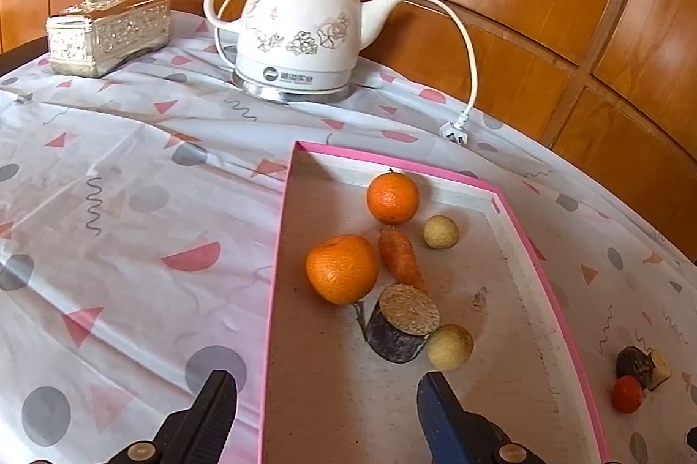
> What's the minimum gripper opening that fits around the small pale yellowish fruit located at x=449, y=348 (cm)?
Approx. 2.7 cm.
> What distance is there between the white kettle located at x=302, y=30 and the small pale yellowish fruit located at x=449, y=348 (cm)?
Approx. 34.7 cm.
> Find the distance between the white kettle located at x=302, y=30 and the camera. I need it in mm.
Approx. 338 mm.
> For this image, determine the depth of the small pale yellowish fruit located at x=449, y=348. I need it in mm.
Approx. 191 mm.
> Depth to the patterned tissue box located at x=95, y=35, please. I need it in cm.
Approx. 34.3 cm.
